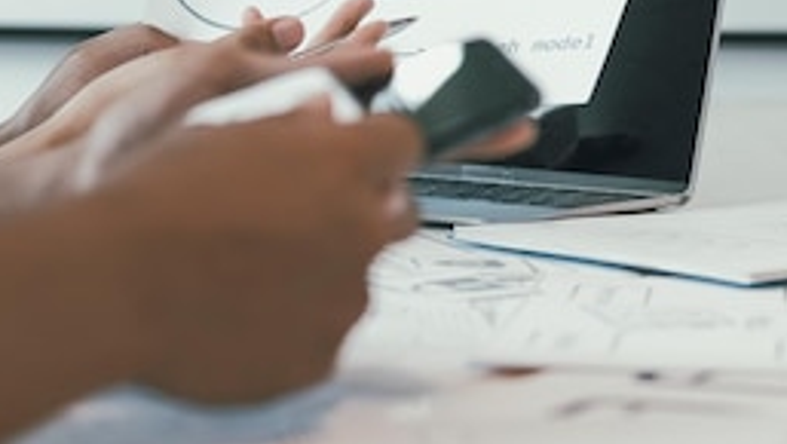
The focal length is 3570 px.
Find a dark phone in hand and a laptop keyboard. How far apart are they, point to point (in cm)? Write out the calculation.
Dark phone in hand: pixel (457, 93), depth ~ 152.4 cm
Laptop keyboard: pixel (509, 191), depth ~ 209.0 cm
Gap across the image ~ 2.9 cm
Depth gap = 209.0 - 152.4 = 56.6 cm
Distance = sqrt(gap across the image**2 + depth gap**2) = sqrt(2.9**2 + 56.6**2) = 56.7 cm
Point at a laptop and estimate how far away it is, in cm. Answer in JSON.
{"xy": [626, 93], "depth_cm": 207.7}
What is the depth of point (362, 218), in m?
1.36
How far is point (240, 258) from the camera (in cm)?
131.0
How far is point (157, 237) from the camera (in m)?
1.28
